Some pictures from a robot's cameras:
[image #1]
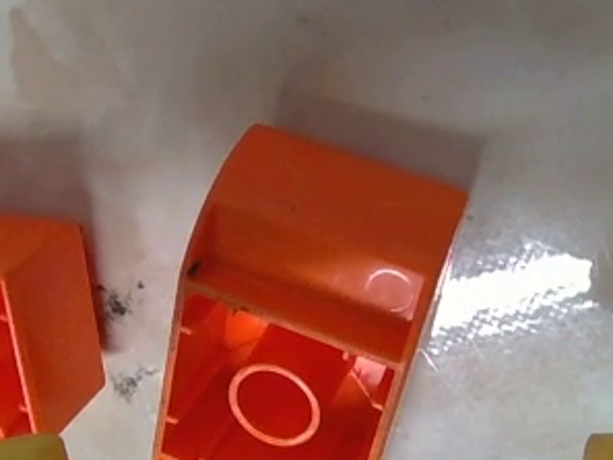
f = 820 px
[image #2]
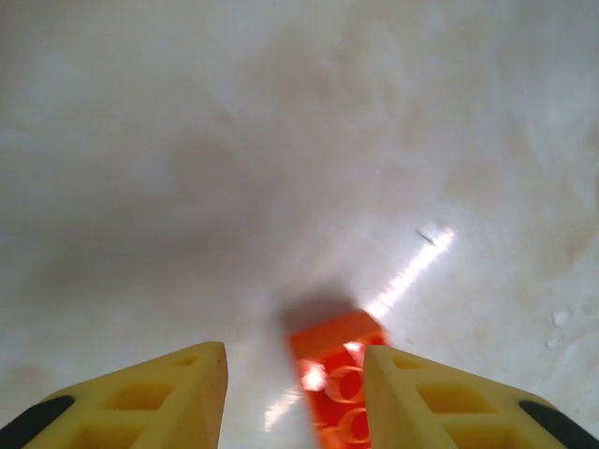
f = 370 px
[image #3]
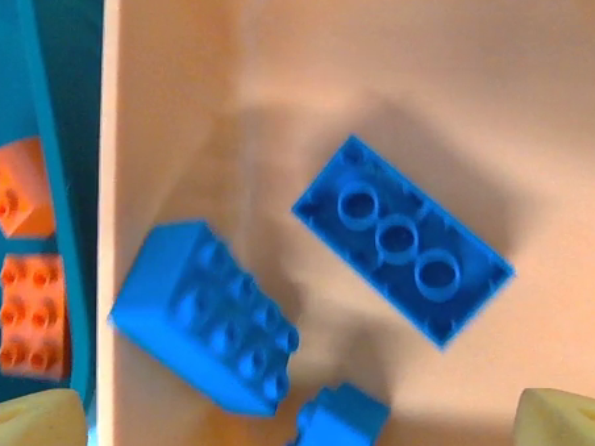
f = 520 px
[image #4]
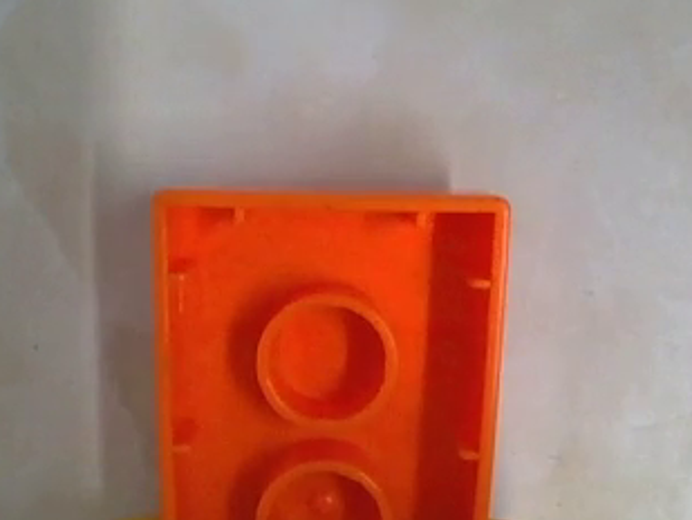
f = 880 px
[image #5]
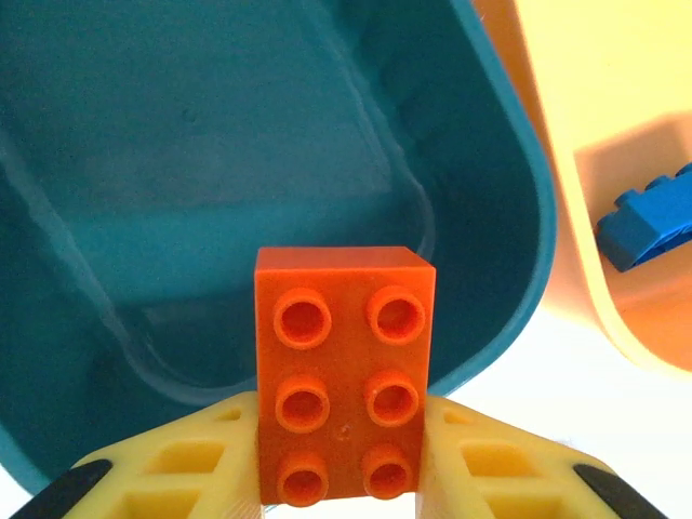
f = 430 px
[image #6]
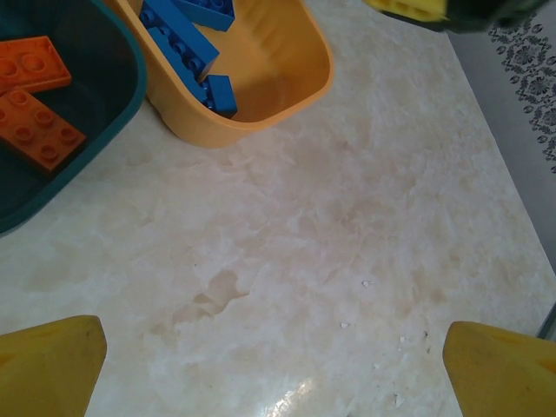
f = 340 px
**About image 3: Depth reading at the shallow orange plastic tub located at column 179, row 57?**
17 cm

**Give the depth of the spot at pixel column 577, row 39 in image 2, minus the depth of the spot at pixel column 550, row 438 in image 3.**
6 cm

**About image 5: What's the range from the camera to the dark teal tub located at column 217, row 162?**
17 cm

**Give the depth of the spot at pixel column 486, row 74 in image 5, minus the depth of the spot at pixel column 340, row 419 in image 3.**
-4 cm

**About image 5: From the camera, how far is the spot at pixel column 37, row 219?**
15 cm

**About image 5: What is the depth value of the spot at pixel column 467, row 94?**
13 cm

